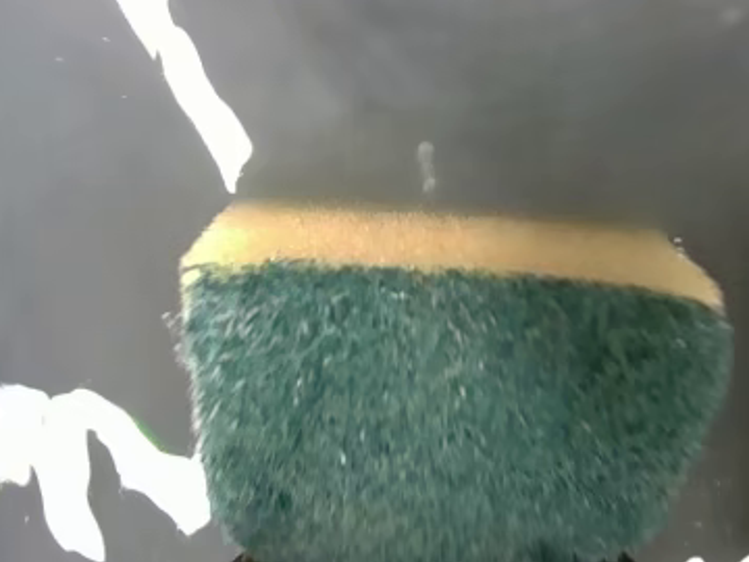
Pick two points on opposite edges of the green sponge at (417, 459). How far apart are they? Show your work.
True span ≈ 5.0 cm
Edges: (199, 456), (686, 464)
Span in the image = √((686 - 199)² + (464 - 456)²) = 487 px
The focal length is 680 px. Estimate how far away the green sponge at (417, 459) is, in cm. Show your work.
Depth = focal length × true span / span in the image = 680 × 5.0 / 487 = 7.0 cm
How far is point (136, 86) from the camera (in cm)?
8.3
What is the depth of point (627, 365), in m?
0.07
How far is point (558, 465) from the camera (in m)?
0.07
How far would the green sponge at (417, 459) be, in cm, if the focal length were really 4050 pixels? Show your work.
Depth = focal length × true span / span in the image = 4050 × 5.0 / 487 = 41.6 cm
